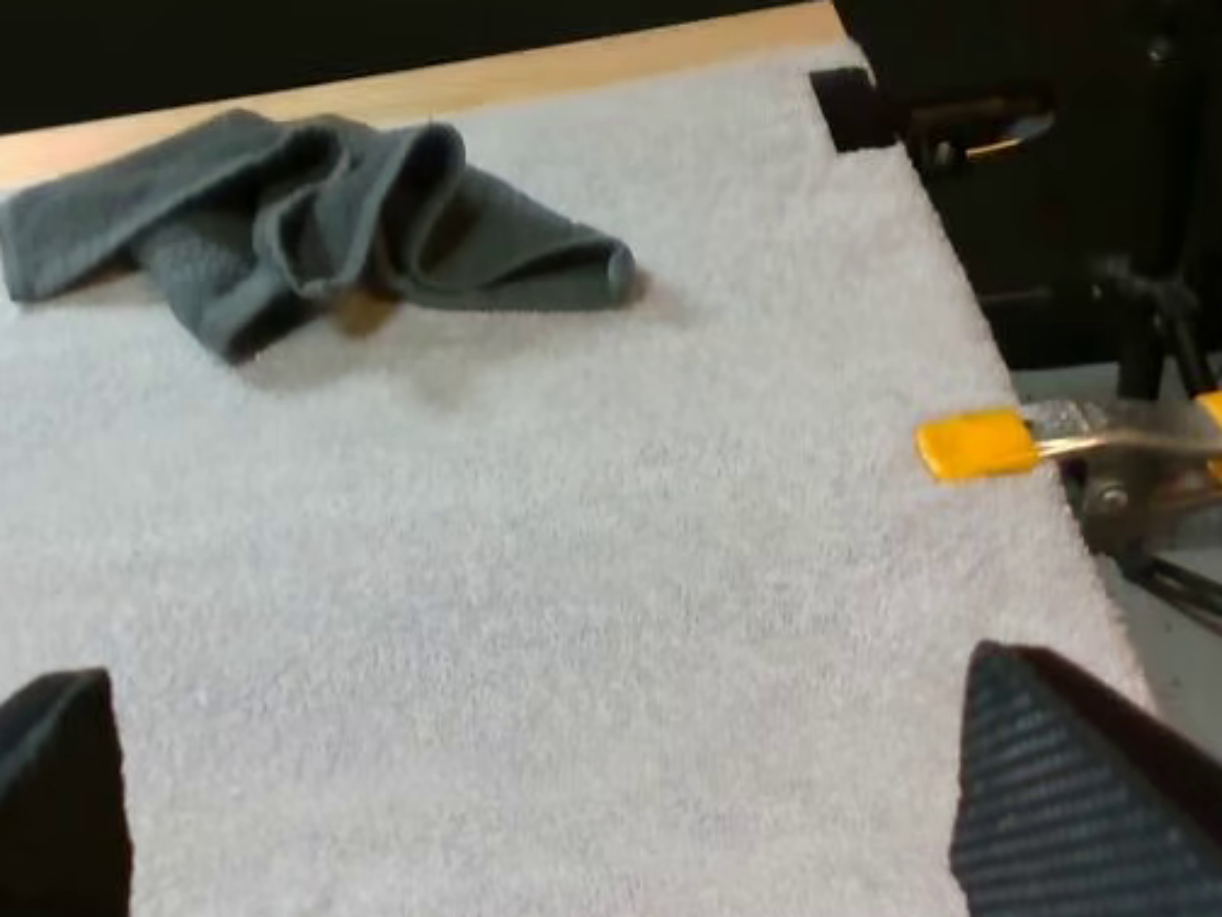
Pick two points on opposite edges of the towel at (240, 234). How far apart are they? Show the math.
True size ≈ 23.0 cm
Edge pixels: (4, 267), (525, 195)
Size in pixels = √((525 - 4)² + (267 - 195)²) = 526 px
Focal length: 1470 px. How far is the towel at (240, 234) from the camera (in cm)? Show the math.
Distance from the camera = focal length · true size / size in pixels = 1470 · 23.0 / 526 = 64.3 cm
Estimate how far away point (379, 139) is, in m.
0.614
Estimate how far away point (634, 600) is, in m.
0.470
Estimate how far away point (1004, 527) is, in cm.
46.7
